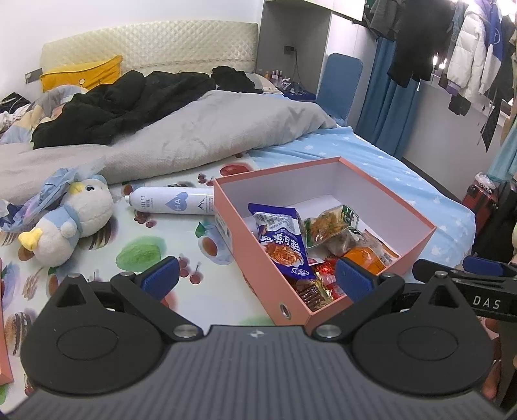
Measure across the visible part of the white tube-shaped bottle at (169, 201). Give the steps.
Real size ~ 5.6 cm
Endpoints: (169, 213), (170, 187)
Size in the image = sqrt((170 - 169)**2 + (213 - 187)**2) = 26 px
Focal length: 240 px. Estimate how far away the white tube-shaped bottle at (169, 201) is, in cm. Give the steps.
Distance = focal length * real size / size in the image = 240 * 5.6 / 26 = 51.7 cm
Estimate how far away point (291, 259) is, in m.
0.404
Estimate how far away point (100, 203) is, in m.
0.409
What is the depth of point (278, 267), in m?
0.370
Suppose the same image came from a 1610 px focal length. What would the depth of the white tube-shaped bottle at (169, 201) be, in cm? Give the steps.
Distance = focal length * real size / size in the image = 1610 * 5.6 / 26 = 346.8 cm
